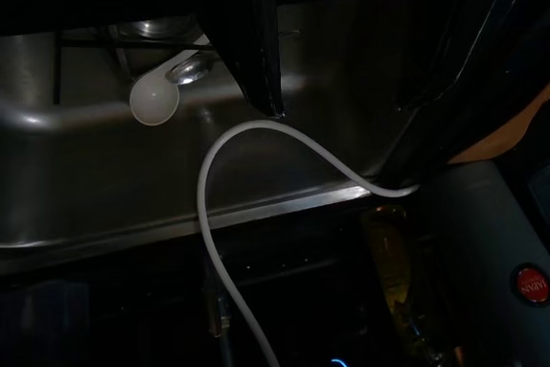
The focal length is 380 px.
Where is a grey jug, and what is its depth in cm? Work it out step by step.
Position in the image: (513, 280)
Edge pixels: (460, 300), (545, 248)
Size in pixels = √((545 - 460)² + (300 - 248)²) = 100 px
True size ≈ 12.2 cm
Distance = focal length × true size / size in pixels = 380 × 12.2 / 100 = 46.4 cm
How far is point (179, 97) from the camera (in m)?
0.553
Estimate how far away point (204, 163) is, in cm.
51.7
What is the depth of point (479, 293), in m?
0.442
